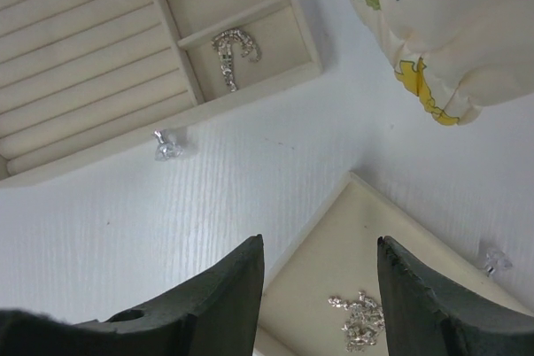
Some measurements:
Q1. Find the left/right offset of the cream cloth located at x=480, y=44 relative to the tips of the gripper. Use mm.
A1. Right by 42 millimetres.

Q2. Is the jewelry located at x=235, y=34 leftward or rightward of the gripper?
A2. Left.

Q3. Robot, how far forward along the approach axis is the cream cloth located at x=480, y=44 from your fingertips, in mm?
A3. 12 millimetres.

Q4. Moving forward 70 millimetres along where it's aimed, does the hand stay short of the jewelry located at x=235, y=34? Return a boolean.
A4. True

